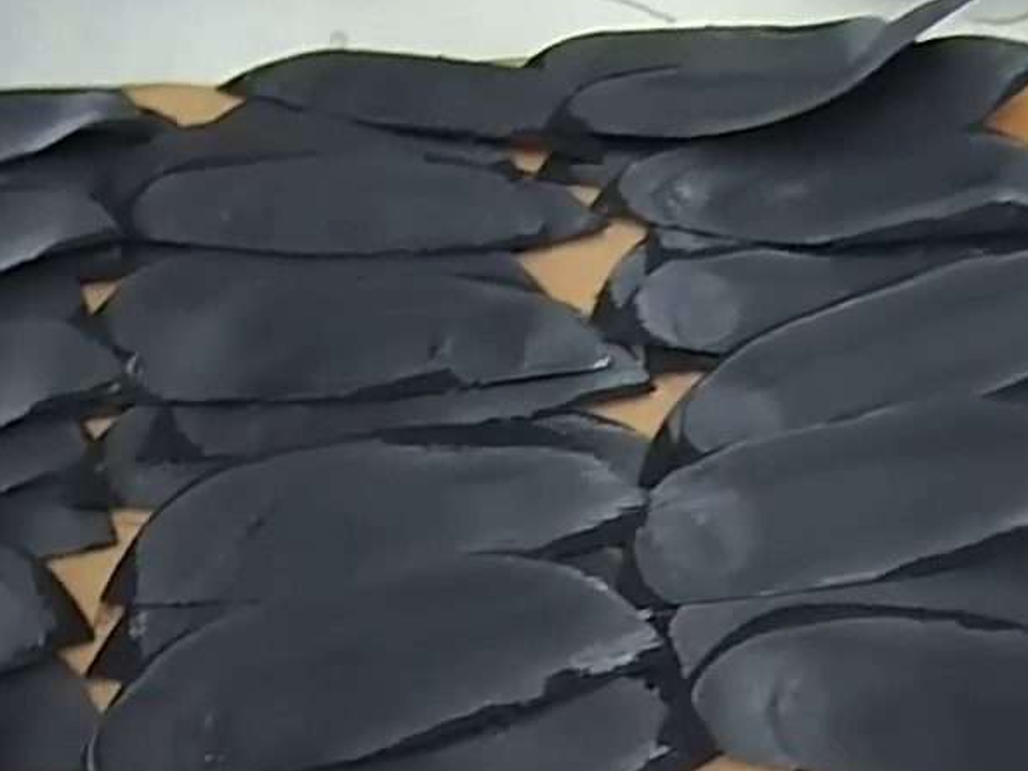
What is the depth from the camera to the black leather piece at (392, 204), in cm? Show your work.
Edge pixels: (132, 204), (583, 204)
Physical size across the view: about 15.7 cm
Size in pixels = 583 - 132 = 451 px
Focal length: about 1050 px
Depth = focal length * physical size / size in pixels = 1050 * 15.7 / 451 = 36.6 cm
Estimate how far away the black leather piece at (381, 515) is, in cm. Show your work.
Edge pixels: (132, 566), (634, 482)
Physical size across the view: about 14.5 cm
Size in pixels = sqrt((634 - 132)^2 + (566 - 482)^2) = 509 px
Depth = focal length * physical size / size in pixels = 1050 * 14.5 / 509 = 29.9 cm
